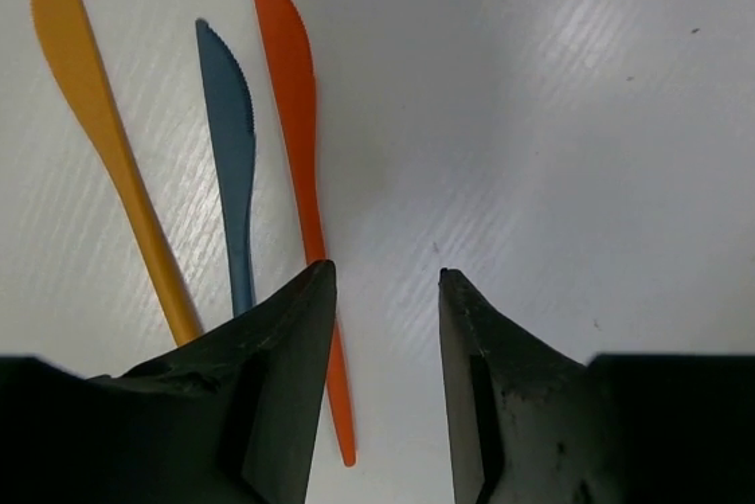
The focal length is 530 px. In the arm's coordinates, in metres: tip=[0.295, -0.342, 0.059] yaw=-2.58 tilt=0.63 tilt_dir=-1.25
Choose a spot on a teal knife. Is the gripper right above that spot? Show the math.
Teal knife: at (225, 86)
Where the gripper would land: (369, 231)
Error right in the picture ≈ -0.045 m
Error up in the picture ≈ 0.051 m
Picture right, in the arm's axes = (cos(yaw), sin(yaw)) = (cos(-2.58), sin(-2.58)) = (-0.846, -0.533)
Picture up, in the arm's axes = (-sin(yaw), cos(yaw)) = (0.533, -0.846)
Move = error right × picture right + error up × picture up = -0.045 × (-0.846, -0.533) + 0.051 × (0.533, -0.846) = (0.065, -0.019) m
Target = tip + move = (0.295, -0.342) + (0.065, -0.019) = (0.360, -0.361) m
Distance to move = √(0.065² + (-0.019)²) = 0.068 m
Lined up (within 0.02 m)? 0.068 ≥ 0.02, so no
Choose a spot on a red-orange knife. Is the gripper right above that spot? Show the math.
Red-orange knife: at (281, 28)
Where the gripper would land: (369, 231)
Error right in the picture ≈ -0.027 m
Error up in the picture ≈ 0.068 m
Picture right, in the arm's axes = (cos(yaw), sin(yaw)) = (cos(-2.58), sin(-2.58)) = (-0.846, -0.533)
Picture up, in the arm's axes = (-sin(yaw), cos(yaw)) = (0.533, -0.846)
Move = error right × picture right + error up × picture up = -0.027 × (-0.846, -0.533) + 0.068 × (0.533, -0.846) = (0.059, -0.043) m
Target = tip + move = (0.295, -0.342) + (0.059, -0.043) = (0.354, -0.385) m
Distance to move = √(0.059² + (-0.043)²) = 0.073 m
Lined up (within 0.02 m)? 0.073 ≥ 0.02, so no
